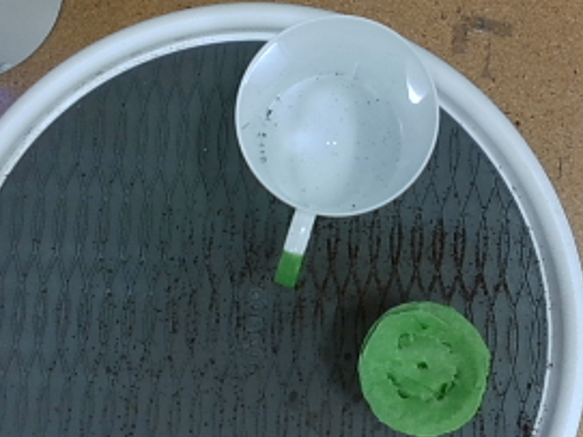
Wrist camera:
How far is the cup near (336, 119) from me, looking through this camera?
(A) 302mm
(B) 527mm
(A)
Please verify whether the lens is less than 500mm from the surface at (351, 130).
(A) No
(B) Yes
(B)
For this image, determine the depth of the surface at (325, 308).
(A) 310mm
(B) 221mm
(A)
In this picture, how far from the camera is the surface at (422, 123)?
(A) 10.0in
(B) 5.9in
(A)
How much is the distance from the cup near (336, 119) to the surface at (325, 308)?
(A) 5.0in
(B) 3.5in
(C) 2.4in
(B)
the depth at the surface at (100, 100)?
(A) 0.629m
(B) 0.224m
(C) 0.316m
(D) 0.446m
(C)
